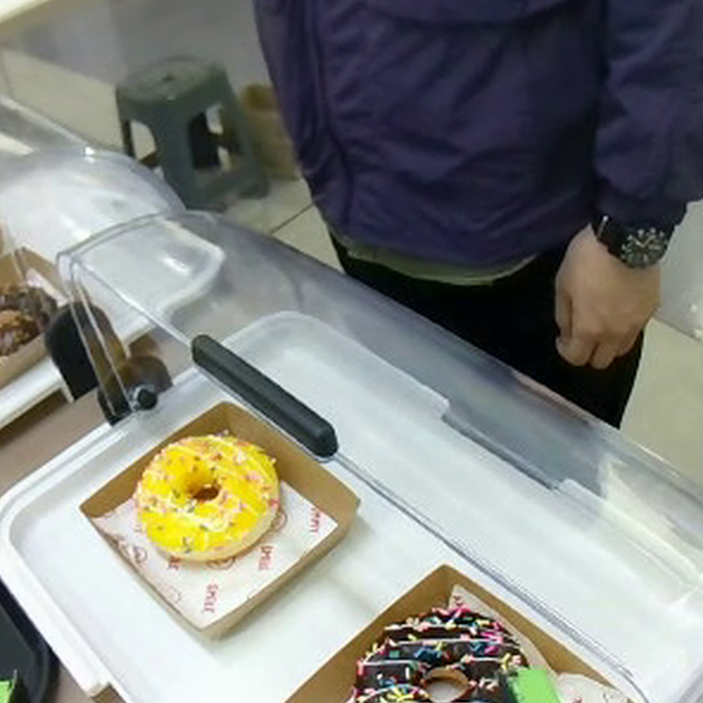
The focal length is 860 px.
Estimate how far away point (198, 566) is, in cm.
54.0
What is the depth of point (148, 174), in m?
0.658
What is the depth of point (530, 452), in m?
0.541
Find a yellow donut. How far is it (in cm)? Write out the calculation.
Pixel: (210, 492)
Edge pixels: (136, 498), (279, 498)
Span in the image = 279 - 136 = 143 px
Physical span ≈ 9.3 cm
Distance = focal length × physical span / span in the image = 860 × 9.3 / 143 = 55.9 cm
